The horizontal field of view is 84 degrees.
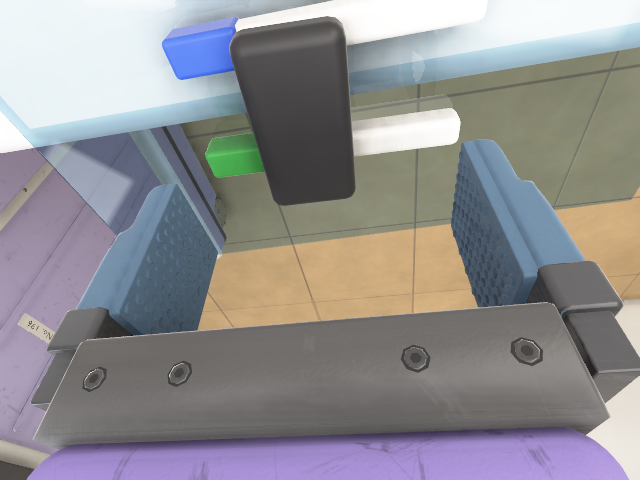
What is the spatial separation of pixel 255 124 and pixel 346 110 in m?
0.032

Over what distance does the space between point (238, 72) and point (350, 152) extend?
48 millimetres

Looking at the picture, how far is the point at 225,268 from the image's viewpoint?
1.454 meters

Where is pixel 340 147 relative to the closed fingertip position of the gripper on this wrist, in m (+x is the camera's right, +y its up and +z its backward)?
(0.007, 0.021, 0.001)

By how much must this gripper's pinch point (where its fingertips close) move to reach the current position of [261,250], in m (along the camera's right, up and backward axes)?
(-0.225, -0.053, -1.236)

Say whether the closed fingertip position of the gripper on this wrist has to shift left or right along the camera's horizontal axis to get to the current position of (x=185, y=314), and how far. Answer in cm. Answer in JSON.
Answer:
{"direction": "left", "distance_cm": 4.5}

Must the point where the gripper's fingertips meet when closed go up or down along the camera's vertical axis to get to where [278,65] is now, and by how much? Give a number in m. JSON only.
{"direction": "up", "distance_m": 0.040}

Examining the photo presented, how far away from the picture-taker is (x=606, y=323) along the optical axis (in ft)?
0.216

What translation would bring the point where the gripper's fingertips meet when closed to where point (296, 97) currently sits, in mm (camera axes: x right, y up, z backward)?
(-8, 33, 15)

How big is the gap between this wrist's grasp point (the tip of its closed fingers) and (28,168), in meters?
0.545

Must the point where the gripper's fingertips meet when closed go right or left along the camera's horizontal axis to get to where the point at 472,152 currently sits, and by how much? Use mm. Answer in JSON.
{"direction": "right", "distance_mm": 45}

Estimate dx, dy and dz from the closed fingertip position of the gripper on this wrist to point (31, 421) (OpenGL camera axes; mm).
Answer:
(-388, -257, -347)

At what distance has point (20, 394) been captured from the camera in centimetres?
46.8

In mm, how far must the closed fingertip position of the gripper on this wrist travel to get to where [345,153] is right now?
21

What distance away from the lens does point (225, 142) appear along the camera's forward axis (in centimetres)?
15.2

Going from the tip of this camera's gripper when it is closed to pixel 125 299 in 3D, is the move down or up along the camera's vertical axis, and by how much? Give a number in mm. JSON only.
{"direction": "down", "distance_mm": 28}

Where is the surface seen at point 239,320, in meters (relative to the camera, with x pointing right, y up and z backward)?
(-0.401, -0.401, -1.769)

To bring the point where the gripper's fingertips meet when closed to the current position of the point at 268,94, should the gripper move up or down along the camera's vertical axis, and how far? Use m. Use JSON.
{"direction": "up", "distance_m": 0.034}

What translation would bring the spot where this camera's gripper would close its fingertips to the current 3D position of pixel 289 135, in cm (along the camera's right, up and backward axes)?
(-1.1, 2.4, 0.5)

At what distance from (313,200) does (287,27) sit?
6.4cm
